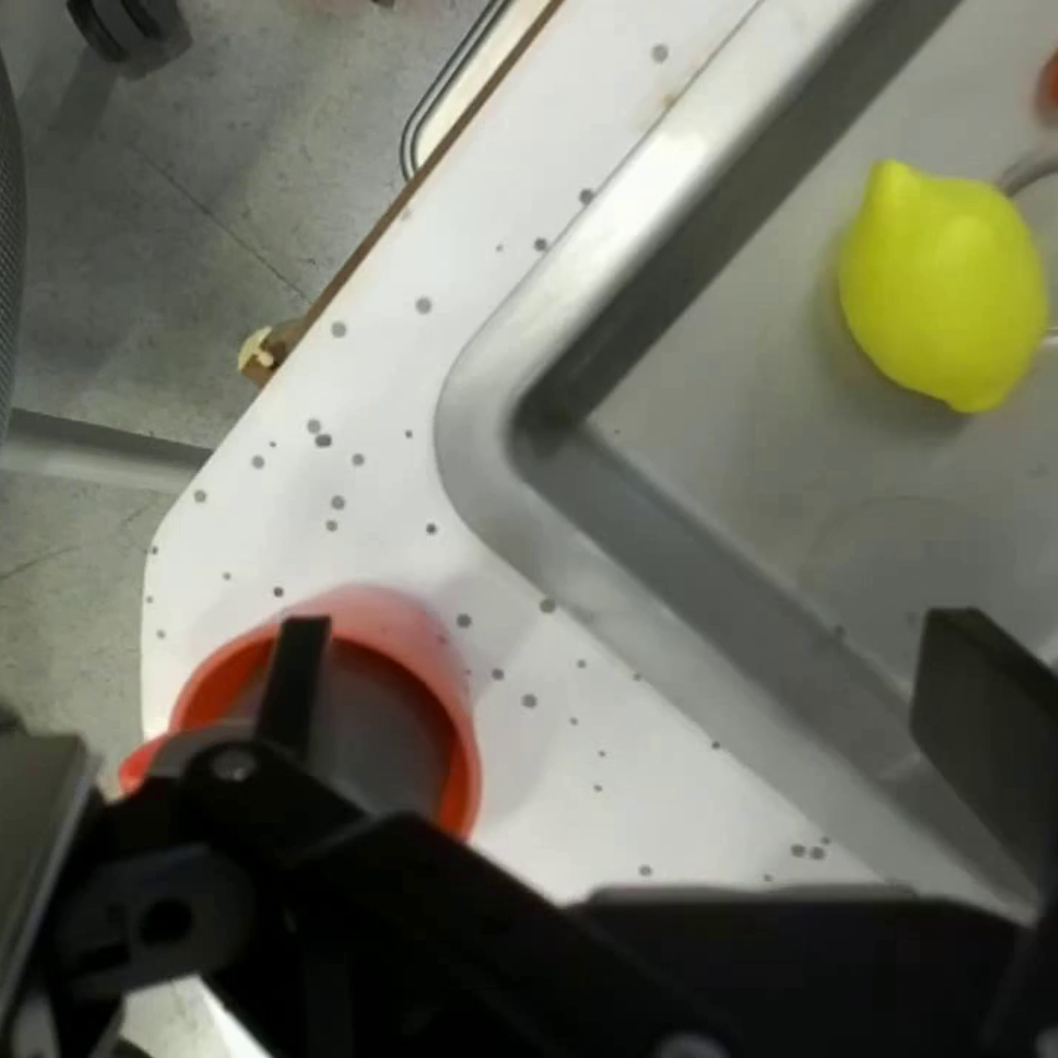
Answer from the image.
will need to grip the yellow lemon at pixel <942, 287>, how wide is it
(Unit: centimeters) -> around 4.5 centimeters
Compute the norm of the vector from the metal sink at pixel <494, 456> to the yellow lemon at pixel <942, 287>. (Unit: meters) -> around 0.101 meters
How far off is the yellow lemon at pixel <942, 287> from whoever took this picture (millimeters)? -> around 225 millimeters
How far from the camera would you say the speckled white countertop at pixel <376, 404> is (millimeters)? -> around 218 millimeters
